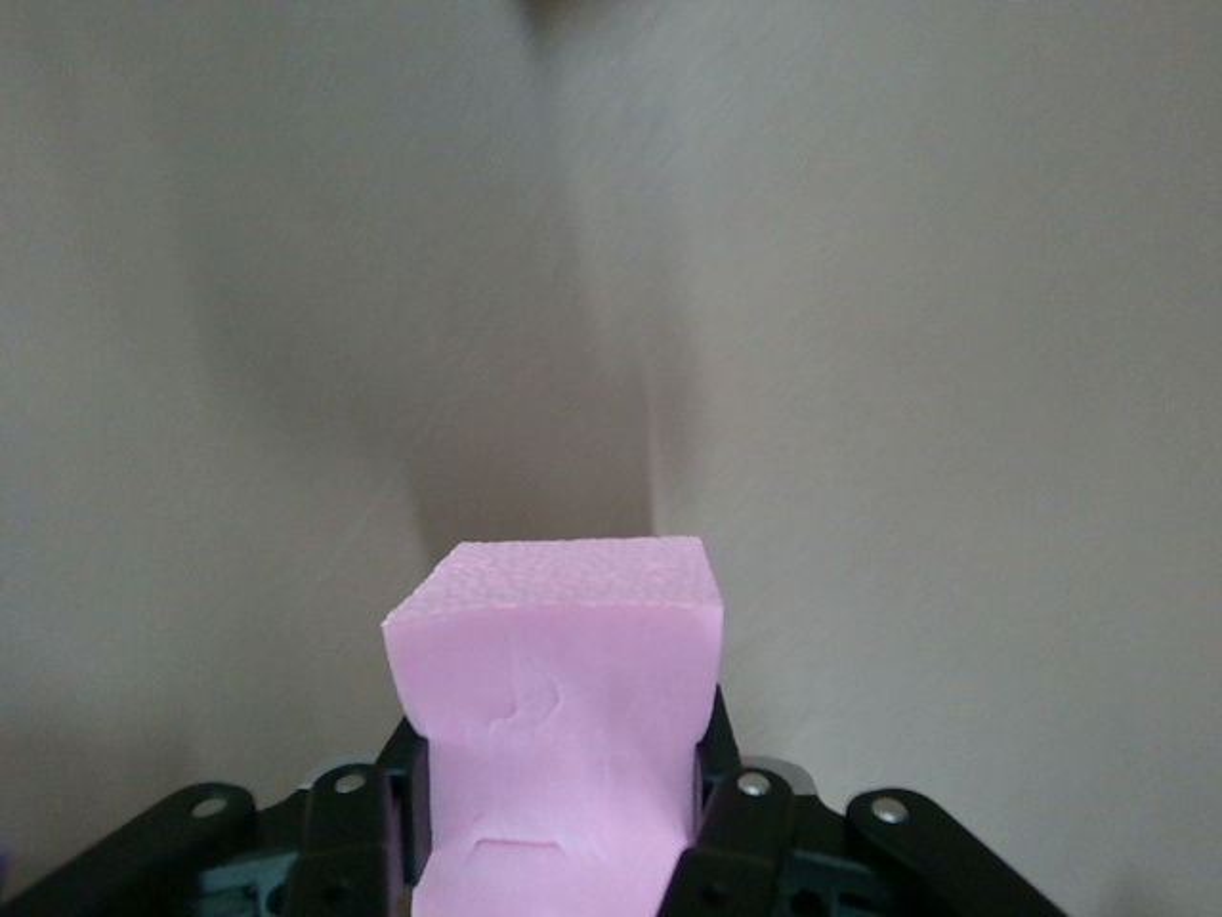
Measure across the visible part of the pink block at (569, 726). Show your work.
Physical size ≈ 5.2 cm
Opposite edges: (415, 726), (705, 726)
Size in pixels = 705 - 415 = 290 px
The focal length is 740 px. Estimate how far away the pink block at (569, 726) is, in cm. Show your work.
Distance = focal length * physical size / size in pixels = 740 * 5.2 / 290 = 13.3 cm
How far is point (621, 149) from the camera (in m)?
0.21
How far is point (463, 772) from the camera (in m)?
0.13
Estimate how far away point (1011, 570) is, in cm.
23.3
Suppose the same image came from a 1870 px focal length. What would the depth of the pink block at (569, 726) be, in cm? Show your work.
Distance = focal length * physical size / size in pixels = 1870 * 5.2 / 290 = 33.5 cm
